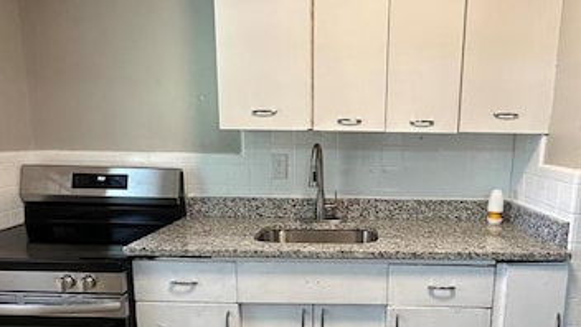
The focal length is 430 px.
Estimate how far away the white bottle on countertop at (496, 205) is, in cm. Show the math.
Endpoints: (497, 188), (494, 225)
Physical span ≈ 17.4 cm
Apparent span = sqrt((497 - 494)^2 + (225 - 188)^2) = 37 px
Distance from the camera = focal length * physical span / apparent span = 430 * 17.4 / 37 = 202.2 cm
